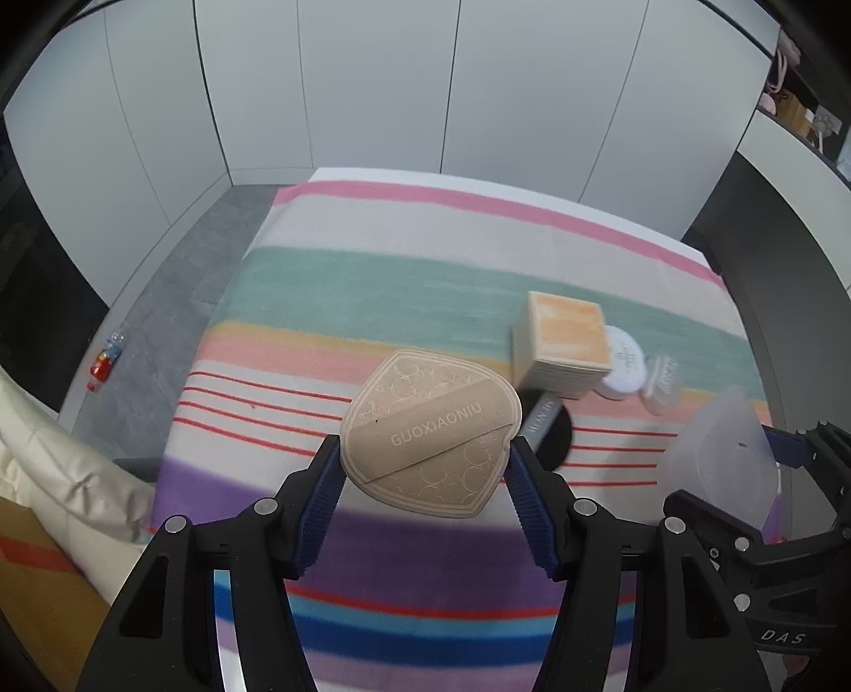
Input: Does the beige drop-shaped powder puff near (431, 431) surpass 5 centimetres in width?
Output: Yep
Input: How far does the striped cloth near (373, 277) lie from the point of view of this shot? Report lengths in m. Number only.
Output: 0.244
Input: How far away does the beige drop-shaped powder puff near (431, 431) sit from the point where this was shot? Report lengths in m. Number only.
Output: 0.115
